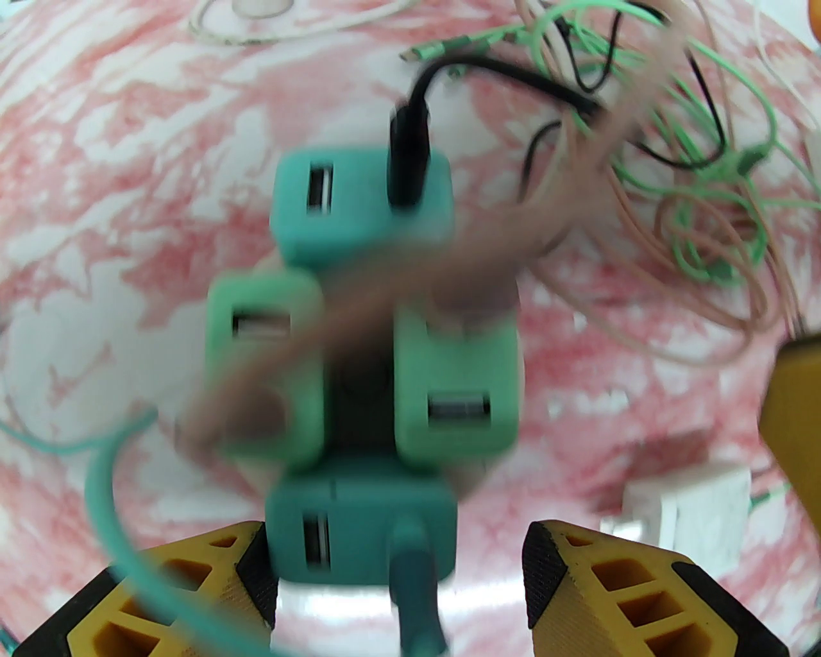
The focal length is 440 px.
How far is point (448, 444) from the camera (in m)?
0.09
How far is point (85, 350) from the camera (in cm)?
15.6
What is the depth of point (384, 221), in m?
0.09
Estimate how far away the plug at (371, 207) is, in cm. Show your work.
True size ≈ 4.0 cm
Opposite edges: (271, 211), (453, 204)
Apparent size = √((453 - 271)² + (211 - 204)²) = 182 px
Distance from the camera = focal length · true size / apparent size = 440 · 4.0 / 182 = 9.7 cm
